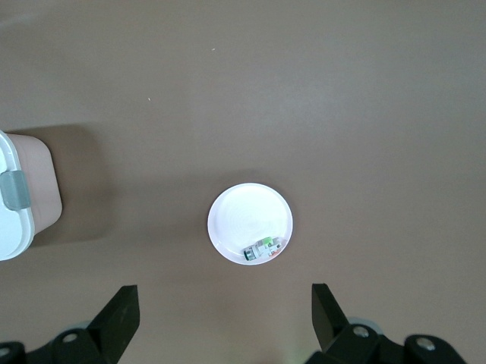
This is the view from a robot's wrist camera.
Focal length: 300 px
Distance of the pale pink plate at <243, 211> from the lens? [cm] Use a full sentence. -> In this image, the depth of the pale pink plate at <243, 211> is roughly 64.3 centimeters.
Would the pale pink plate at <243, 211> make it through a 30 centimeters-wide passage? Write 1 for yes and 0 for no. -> 1
